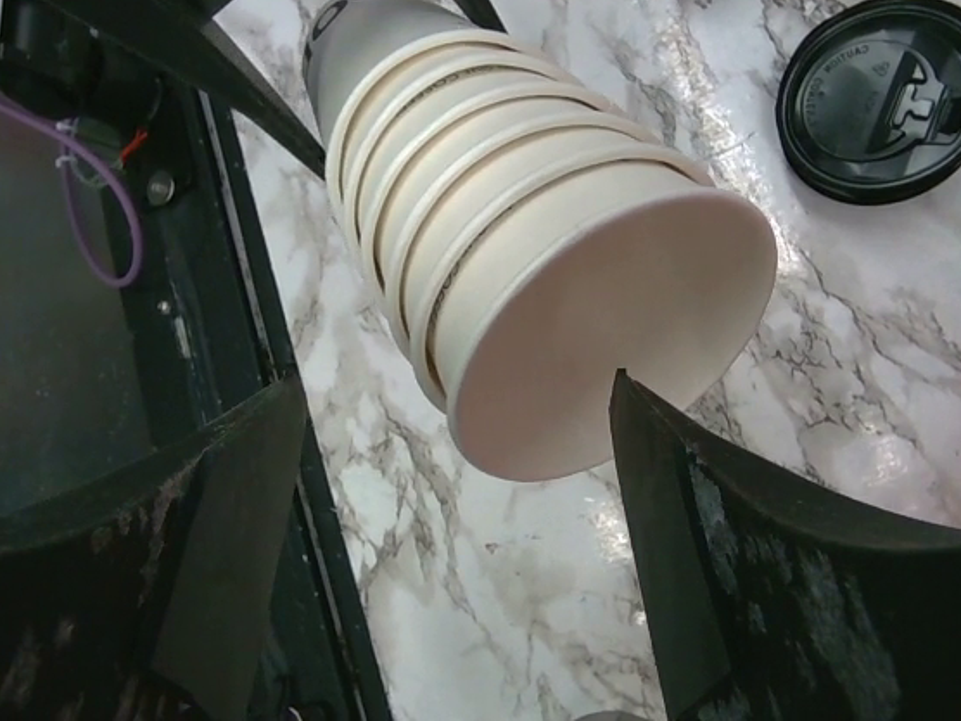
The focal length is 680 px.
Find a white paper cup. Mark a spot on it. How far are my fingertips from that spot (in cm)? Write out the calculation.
Where the fingertips would meet: pixel (455, 399), depth ≈ 14.9 cm
White paper cup: pixel (630, 267), depth ≈ 13.9 cm
Ahead = object depth - fingertip depth = 13.9 - 14.9 = -1.0 cm
Right of the fingertips ≈ 3.6 cm
Down from the fingertips ≈ -2.8 cm
Total distance = √(ahead² + right² + down²) = √((-1.0)² + 3.6² + (-2.8)²) = 4.7 cm
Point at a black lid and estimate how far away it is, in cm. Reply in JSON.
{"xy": [890, 89], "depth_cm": 32.4}
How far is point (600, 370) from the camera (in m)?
0.16
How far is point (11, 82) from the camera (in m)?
0.47
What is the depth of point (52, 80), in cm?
47.5
